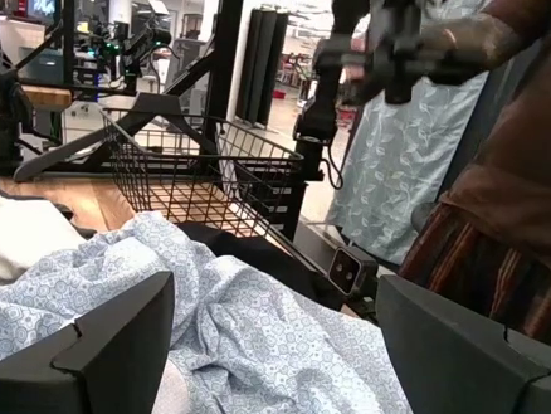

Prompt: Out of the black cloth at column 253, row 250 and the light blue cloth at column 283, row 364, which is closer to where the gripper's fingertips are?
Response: the light blue cloth

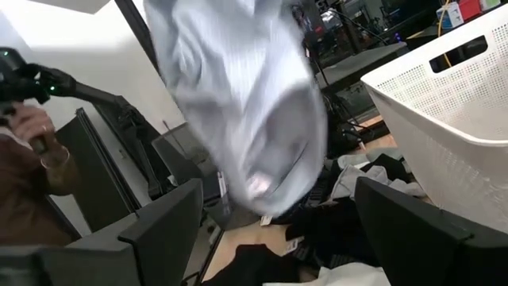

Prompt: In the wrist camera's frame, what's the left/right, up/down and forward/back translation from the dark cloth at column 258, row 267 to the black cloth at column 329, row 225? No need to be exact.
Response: 12 cm to the right, 6 cm up, 3 cm forward

